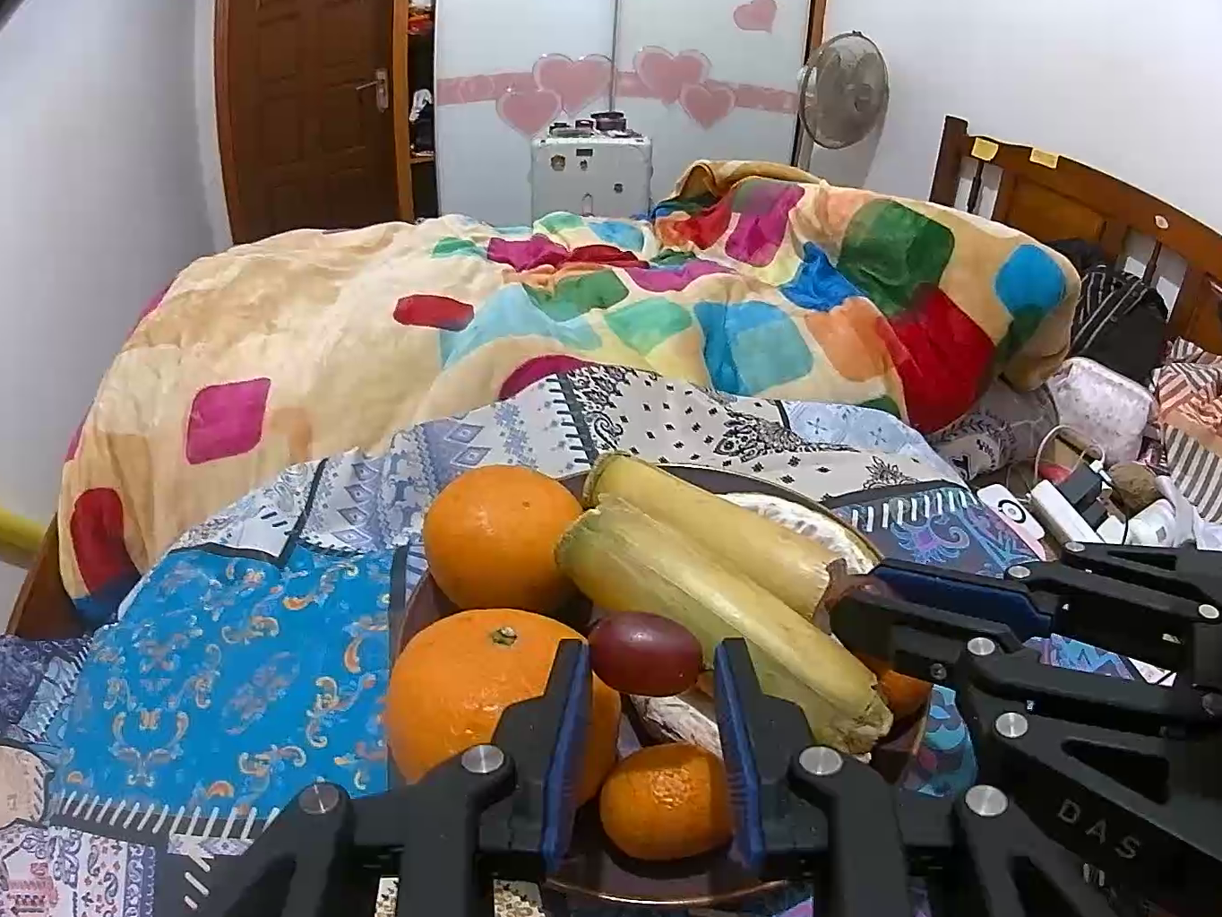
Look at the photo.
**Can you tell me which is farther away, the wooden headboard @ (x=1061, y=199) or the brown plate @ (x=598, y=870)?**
the wooden headboard

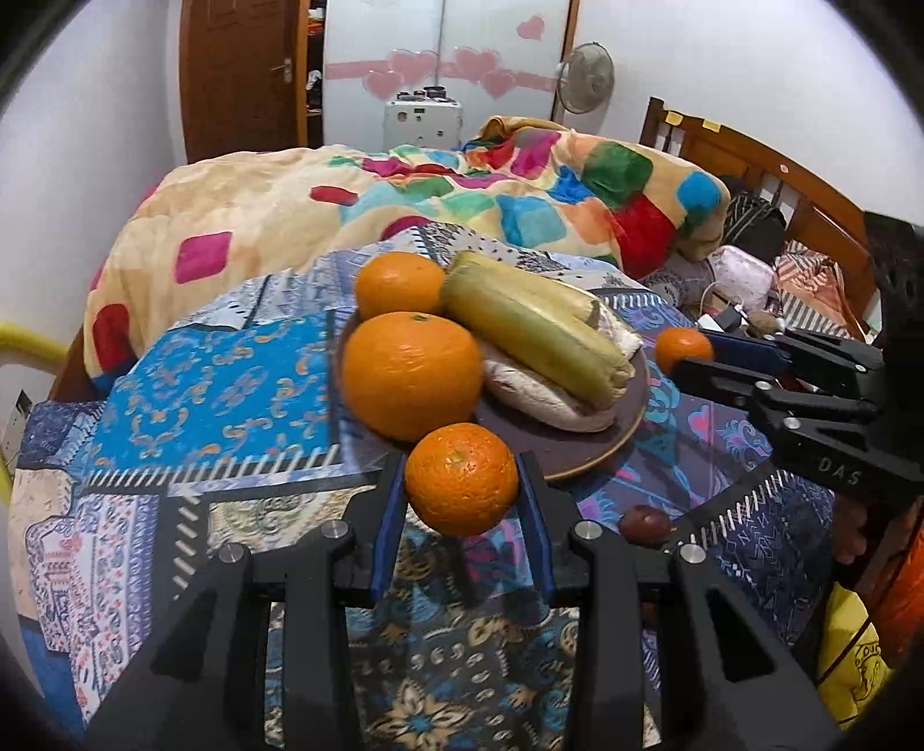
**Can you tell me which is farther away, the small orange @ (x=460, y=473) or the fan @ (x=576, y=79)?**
the fan

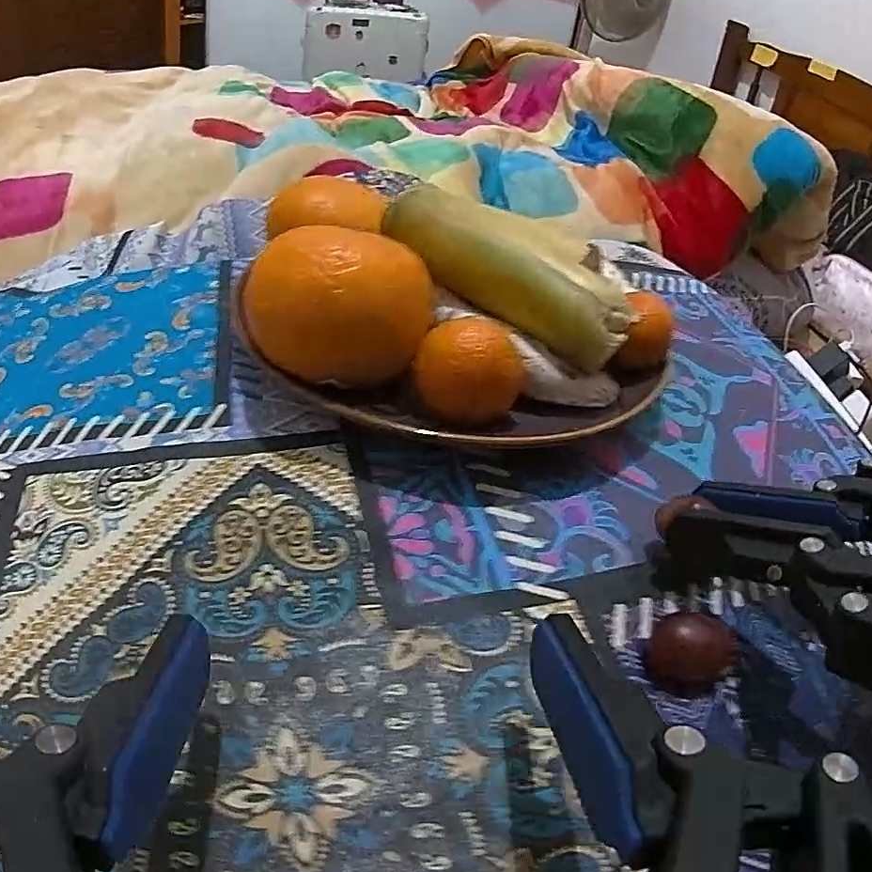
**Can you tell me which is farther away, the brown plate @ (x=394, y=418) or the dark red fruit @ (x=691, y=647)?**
the brown plate

